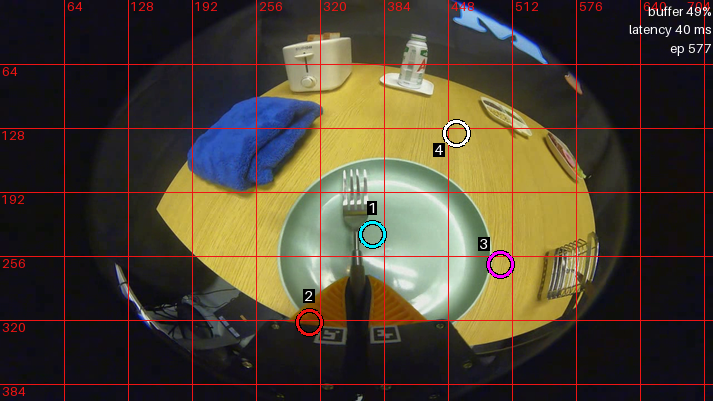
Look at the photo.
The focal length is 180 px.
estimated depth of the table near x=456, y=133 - 0.262 m
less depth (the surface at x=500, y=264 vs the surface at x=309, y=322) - the surface at x=309, y=322
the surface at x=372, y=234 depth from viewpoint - 0.169 m
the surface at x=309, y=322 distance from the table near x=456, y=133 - 0.347 m
